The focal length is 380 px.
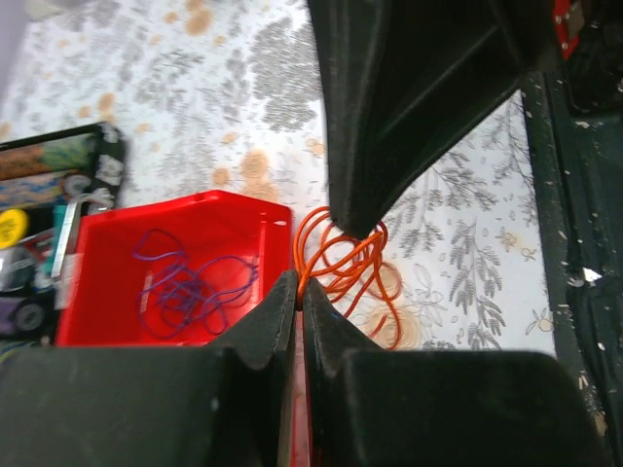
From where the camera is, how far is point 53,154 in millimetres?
430

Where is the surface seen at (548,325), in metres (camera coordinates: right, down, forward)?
(0.167, 0.060, 0.257)

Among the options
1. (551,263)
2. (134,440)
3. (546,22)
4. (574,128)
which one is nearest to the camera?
(134,440)

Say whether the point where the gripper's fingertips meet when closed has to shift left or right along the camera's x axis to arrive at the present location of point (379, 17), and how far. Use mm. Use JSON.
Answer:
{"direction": "right", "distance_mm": 22}

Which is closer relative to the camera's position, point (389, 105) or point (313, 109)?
point (389, 105)

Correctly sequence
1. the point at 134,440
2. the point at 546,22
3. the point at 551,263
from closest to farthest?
the point at 134,440 < the point at 546,22 < the point at 551,263

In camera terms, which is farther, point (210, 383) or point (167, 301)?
point (167, 301)

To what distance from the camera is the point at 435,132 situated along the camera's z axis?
0.135m

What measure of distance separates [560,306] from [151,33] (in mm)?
561

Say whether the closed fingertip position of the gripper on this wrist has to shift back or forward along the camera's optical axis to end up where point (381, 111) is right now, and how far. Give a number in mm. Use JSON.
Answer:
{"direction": "back", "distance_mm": 30}

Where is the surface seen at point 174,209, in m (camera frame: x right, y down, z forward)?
(-0.102, -0.022, 0.300)

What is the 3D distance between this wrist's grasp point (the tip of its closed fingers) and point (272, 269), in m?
0.150

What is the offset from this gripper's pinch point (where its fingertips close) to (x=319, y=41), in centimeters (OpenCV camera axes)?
(0.7, -8.3, -2.4)

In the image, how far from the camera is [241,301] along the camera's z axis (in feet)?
1.113

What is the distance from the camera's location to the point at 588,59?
298 millimetres

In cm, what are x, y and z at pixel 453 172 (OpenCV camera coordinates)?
(12.3, -5.3, 31.2)

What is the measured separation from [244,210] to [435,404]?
282 millimetres

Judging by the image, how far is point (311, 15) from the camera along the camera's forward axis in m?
0.126

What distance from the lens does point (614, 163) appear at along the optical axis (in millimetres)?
275

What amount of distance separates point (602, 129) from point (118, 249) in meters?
0.414

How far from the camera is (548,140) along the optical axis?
11.67 inches

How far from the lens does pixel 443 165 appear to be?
0.316 metres

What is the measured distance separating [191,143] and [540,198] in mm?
342

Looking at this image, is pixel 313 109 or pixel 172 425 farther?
pixel 313 109

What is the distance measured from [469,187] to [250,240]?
0.193 metres

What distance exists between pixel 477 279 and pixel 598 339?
0.082 m

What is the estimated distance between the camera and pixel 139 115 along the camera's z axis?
0.468 meters
